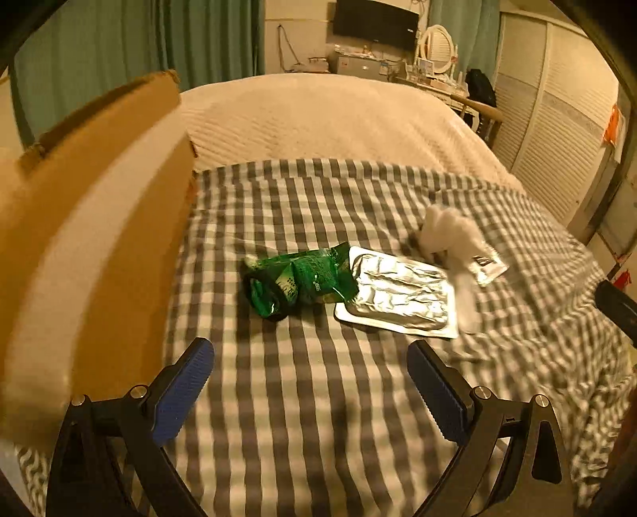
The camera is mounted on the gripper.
Operator: Kindly provide the distance between the checked blanket seen at column 299, row 418 and the bed seen at column 319, row 119.
Robot: Looks like 344 mm.
Operator: Kindly provide the distance between the surface at column 346, row 181 and the checked cloth seen at column 299, row 398.
Robot: Looks like 202 mm.
Operator: Kindly provide the distance between the surface at column 406, row 215 and the surface at column 398, row 393.
Robot: Looks like 165 mm.
Operator: Kindly provide the distance between the surface at column 493, row 228 and the surface at column 444, row 358.
Robot: Looks like 178 mm.
